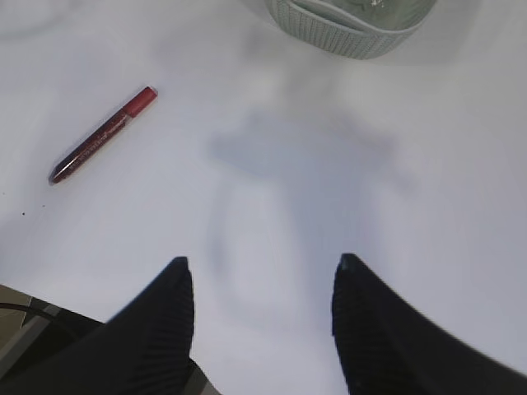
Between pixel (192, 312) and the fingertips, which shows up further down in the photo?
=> In the photo, pixel (192, 312) appears further down.
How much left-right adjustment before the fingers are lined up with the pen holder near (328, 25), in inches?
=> For the pen holder near (328, 25): 2 inches to the right.
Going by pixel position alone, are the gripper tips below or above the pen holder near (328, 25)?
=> The gripper tips appear below the pen holder near (328, 25) in the frame.
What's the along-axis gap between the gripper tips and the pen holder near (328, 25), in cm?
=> 25 centimeters more.
